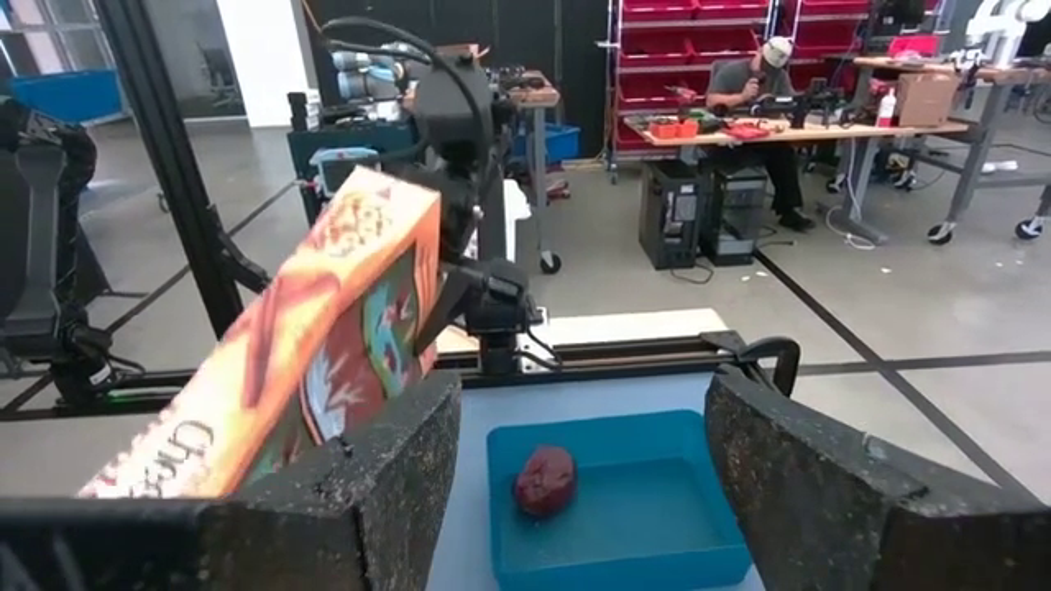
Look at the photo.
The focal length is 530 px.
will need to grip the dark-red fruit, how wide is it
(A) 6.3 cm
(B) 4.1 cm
(A)
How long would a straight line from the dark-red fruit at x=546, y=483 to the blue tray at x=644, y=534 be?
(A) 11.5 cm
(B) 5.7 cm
(A)
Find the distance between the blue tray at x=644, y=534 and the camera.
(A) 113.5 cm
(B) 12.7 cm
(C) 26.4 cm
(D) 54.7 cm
(D)
